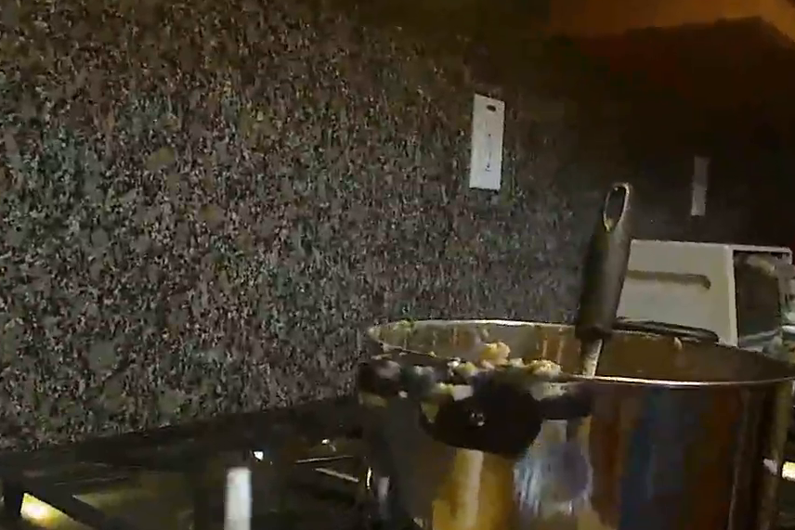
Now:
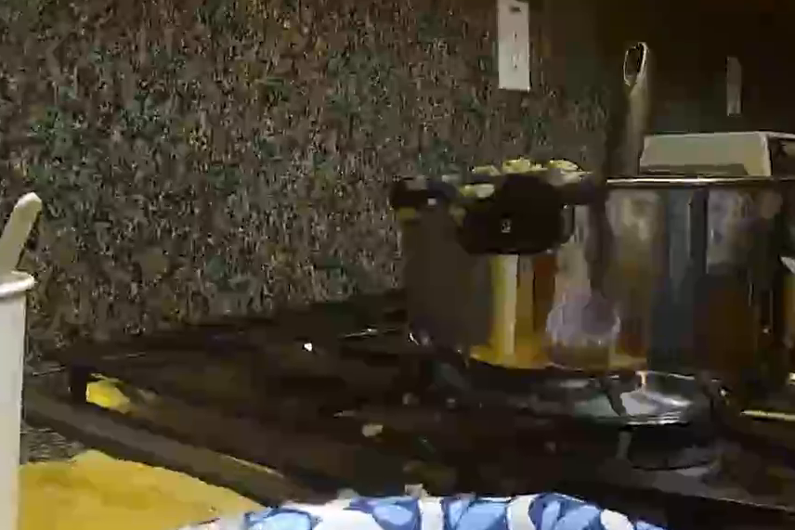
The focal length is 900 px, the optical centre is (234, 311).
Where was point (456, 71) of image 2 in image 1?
[427, 169]
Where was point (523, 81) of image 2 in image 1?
[494, 179]
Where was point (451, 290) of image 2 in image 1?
[414, 455]
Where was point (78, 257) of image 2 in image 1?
[25, 352]
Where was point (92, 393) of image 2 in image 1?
[27, 509]
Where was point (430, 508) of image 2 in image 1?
out of view
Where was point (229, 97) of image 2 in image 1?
[196, 190]
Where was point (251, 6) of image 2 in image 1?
[224, 96]
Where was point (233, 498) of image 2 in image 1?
out of view
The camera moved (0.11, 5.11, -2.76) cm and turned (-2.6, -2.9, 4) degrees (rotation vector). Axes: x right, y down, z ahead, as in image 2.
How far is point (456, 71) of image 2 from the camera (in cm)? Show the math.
In image 1: (427, 169)
Lens distortion: small
Without the rotation = (427, 169) rotated by (2.6, 2.9, -4) degrees = (465, 110)
Parallax in y = 110 − 71 = 39 px
Pixels from centre = 110 − 311 = -201 px
Depth = (focal length × move down − pixels from centre × move ahead) / parallax = (900 × 5.11 − (-201) × (-2.76)) / 39 = (4599 − 554.76) / 39 = 4044.24 / 39 = 103.7 cm
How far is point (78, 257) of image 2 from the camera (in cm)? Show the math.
In image 1: (25, 352)
Lens distortion: small
Without the rotation = (25, 352) rotated by (2.6, 2.9, -4) degrees = (75, 324)
Parallax in y = 324 − 257 = 67 px
Pixels from centre = 324 − 311 = 13 px
Depth = (focal length × move down − pixels from centre × move ahead) / parallax = (900 × 5.11 − 13 × (-2.76)) / 67 = (4599 − (-35.88)) / 67 = 4634.88 / 67 = 69.2 cm
